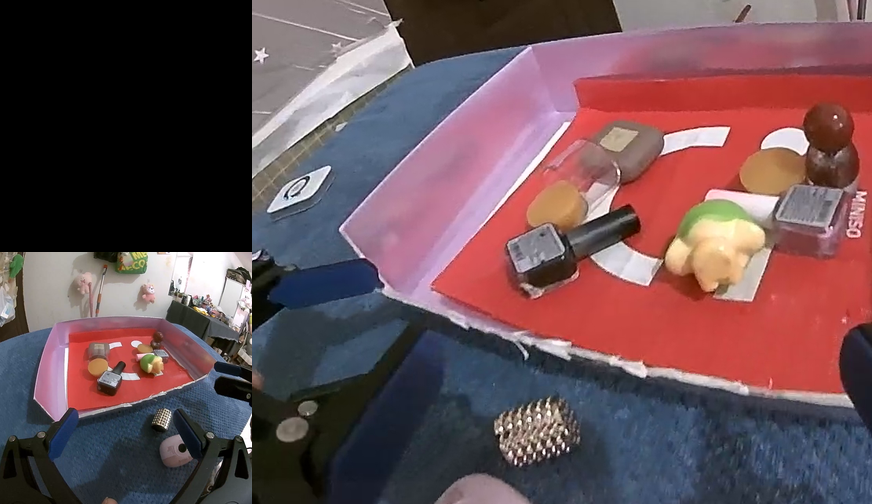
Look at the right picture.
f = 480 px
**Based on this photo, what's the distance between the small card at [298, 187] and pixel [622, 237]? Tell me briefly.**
Straight line: 42.5 centimetres.

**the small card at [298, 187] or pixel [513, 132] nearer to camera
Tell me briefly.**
pixel [513, 132]

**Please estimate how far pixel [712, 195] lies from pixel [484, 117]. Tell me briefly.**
I'd say 18.7 centimetres.

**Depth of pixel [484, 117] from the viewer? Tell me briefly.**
Approximately 35.1 centimetres.

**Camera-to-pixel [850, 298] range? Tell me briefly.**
Looks like 18.7 centimetres.

